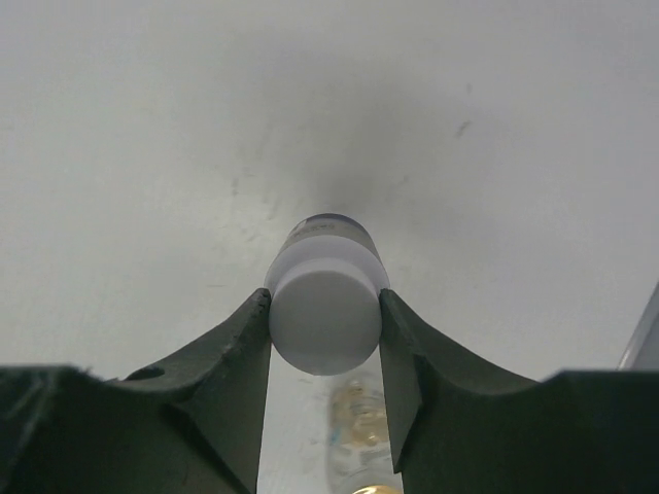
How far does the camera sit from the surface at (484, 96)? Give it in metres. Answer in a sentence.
The surface at (484, 96) sits 0.256 metres from the camera.
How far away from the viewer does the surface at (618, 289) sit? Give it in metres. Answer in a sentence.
Along the camera's viewing axis, the surface at (618, 289) is 0.272 metres out.
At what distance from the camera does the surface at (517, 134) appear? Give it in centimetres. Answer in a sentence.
The camera sees the surface at (517, 134) at a depth of 25.9 centimetres.
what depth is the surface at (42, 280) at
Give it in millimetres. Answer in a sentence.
From the lens, the surface at (42, 280) is about 275 millimetres away.
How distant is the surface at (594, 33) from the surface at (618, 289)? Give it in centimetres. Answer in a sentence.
The distance of the surface at (618, 289) from the surface at (594, 33) is about 16.8 centimetres.
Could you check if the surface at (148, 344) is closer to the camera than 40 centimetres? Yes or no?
Yes
